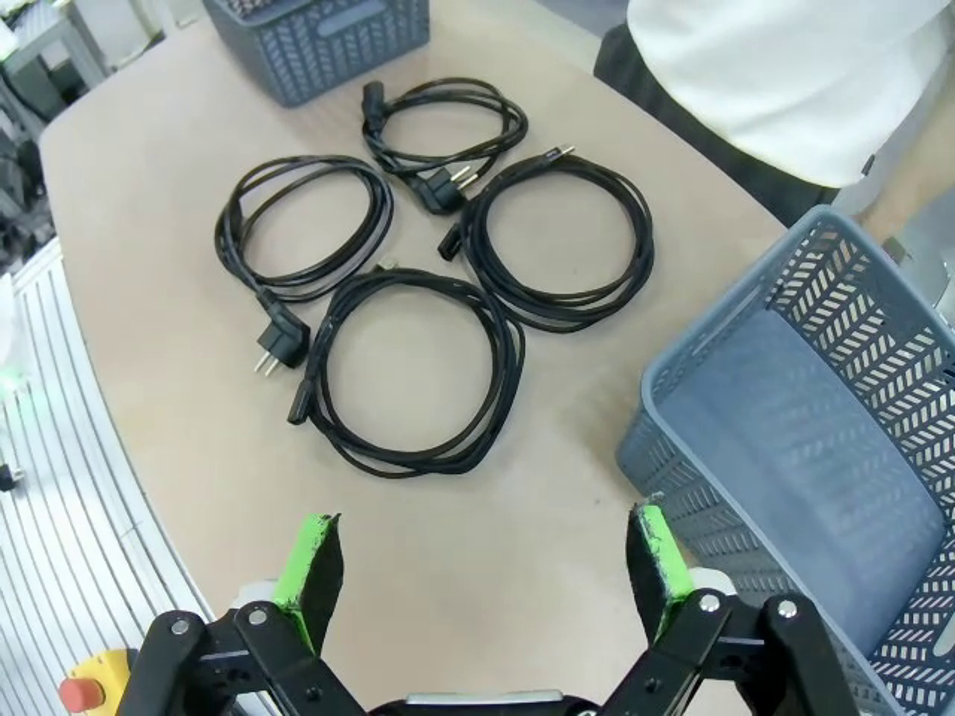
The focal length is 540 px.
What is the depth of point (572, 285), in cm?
43.2
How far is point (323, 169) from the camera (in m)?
0.483
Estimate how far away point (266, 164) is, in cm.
47.0
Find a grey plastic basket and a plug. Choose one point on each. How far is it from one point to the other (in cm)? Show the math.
Grey plastic basket: at (791, 433), depth ≈ 37.5 cm
Plug: at (287, 336), depth ≈ 38.6 cm
Gap in the image plane ≈ 39.6 cm
Depth gap = 38.6 − 37.5 = 1.1 cm
Straight-line distance = √(gap in the image plane² + depth gap²) = √(39.6² + 1.1²) = 39.6 cm
